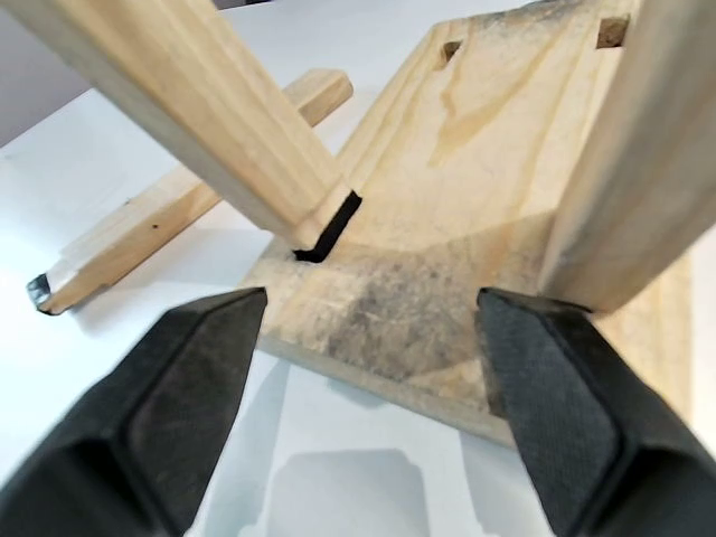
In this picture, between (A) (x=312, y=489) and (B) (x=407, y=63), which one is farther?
(B) (x=407, y=63)

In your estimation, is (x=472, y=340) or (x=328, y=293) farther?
(x=328, y=293)

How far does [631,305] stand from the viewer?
0.09 m

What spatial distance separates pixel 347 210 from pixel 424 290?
2.00 inches

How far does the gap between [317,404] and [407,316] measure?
0.04 m

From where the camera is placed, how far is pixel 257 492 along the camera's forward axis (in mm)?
107

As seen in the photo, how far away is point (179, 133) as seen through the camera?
9.2cm

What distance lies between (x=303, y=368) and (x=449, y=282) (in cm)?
6.0

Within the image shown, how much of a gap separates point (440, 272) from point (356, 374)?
43mm

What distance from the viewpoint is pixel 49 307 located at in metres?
0.19

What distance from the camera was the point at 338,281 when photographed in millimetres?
123

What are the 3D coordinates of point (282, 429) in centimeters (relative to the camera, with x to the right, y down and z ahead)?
(-2.7, 4.9, 11.6)

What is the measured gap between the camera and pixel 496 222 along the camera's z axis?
11.7 cm

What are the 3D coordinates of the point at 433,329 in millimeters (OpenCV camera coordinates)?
(21, 13, 101)

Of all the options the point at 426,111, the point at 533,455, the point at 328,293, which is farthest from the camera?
the point at 426,111

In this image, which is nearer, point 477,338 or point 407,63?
point 477,338

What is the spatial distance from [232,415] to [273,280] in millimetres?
64

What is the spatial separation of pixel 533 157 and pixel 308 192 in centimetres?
8.6

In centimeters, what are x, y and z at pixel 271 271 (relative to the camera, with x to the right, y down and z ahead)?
(-3.7, -0.6, 13.8)

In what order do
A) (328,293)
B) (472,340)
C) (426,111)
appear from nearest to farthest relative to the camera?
(472,340) < (328,293) < (426,111)

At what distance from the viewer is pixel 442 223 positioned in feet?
0.41

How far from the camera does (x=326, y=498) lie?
0.10 m

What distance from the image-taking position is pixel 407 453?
10.0 cm
